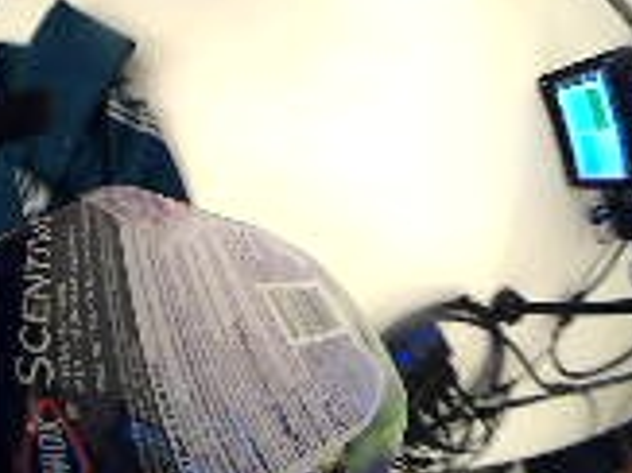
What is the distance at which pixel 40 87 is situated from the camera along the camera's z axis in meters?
0.153

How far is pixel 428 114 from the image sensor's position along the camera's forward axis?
0.230m

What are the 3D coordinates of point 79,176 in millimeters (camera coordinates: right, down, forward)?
(-187, -40, 185)

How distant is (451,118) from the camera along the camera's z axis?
0.762 ft

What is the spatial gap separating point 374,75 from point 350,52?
28 mm

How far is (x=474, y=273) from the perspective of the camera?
25.8cm

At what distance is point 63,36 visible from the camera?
149 mm

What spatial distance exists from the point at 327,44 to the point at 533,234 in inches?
10.65

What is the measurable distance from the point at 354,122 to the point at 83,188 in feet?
0.749

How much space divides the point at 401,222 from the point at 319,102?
121 millimetres

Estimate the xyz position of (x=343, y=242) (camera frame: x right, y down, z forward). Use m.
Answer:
(0.022, 0.005, 0.241)

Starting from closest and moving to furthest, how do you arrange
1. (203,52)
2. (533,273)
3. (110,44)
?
1. (110,44)
2. (203,52)
3. (533,273)

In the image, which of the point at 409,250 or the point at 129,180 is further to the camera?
the point at 409,250

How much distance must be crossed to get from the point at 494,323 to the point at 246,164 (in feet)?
0.889

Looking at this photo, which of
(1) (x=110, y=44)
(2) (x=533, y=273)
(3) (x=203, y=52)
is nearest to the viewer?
(1) (x=110, y=44)

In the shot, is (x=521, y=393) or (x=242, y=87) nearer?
(x=242, y=87)

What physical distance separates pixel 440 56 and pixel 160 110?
252 mm

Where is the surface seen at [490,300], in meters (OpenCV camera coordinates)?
(0.170, 0.068, 0.265)

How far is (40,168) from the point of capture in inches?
6.64

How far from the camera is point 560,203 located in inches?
10.20

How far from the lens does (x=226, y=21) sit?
199mm

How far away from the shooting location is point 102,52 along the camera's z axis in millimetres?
161

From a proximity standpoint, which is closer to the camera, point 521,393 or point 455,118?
point 455,118
